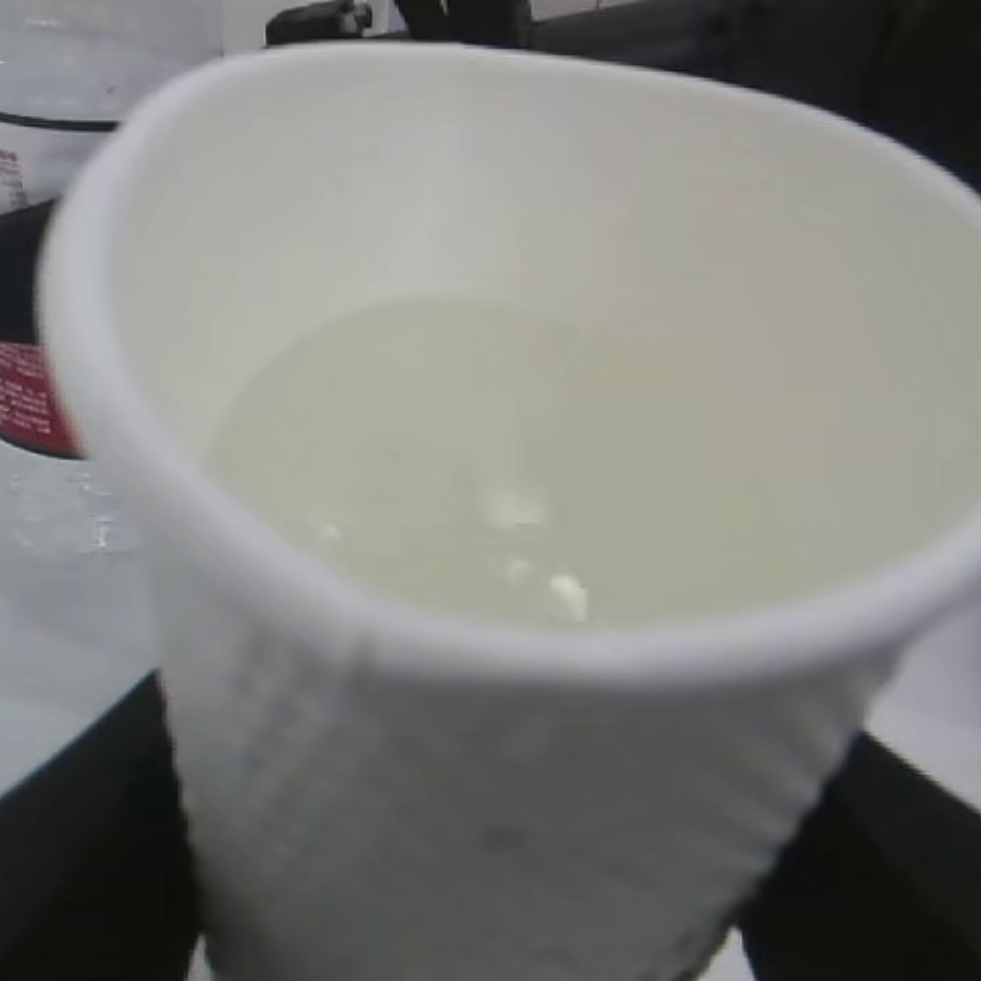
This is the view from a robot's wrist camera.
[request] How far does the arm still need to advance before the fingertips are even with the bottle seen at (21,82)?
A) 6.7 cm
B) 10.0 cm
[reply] B)
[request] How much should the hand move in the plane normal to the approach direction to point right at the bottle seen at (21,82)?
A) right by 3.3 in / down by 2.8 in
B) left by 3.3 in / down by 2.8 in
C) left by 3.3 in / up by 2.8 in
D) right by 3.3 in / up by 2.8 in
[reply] C)
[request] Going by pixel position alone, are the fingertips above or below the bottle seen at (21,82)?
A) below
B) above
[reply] A)
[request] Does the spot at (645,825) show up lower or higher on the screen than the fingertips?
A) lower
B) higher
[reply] A)
